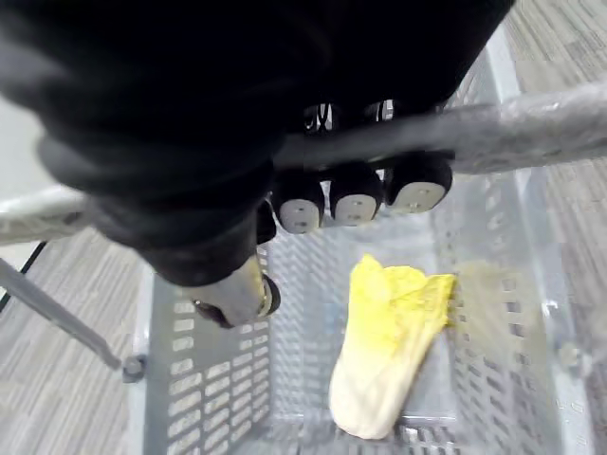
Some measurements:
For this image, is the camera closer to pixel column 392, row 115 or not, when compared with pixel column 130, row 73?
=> no
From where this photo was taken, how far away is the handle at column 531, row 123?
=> 2.8 inches
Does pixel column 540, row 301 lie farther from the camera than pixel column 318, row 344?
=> no
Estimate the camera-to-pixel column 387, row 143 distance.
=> 3.2 inches
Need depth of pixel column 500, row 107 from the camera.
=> 3.0 inches
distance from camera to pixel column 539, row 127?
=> 2.8 inches
